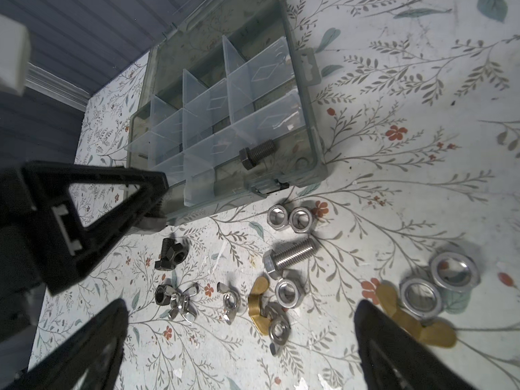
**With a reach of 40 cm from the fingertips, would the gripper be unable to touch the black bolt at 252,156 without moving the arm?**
No.

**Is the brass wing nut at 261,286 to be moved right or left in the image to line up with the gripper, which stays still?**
Left.

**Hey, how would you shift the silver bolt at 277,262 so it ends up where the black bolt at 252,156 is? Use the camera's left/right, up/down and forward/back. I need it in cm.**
2.2 cm to the left / 9.9 cm up / 3.9 cm forward.

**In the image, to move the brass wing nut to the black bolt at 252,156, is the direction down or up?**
Up.

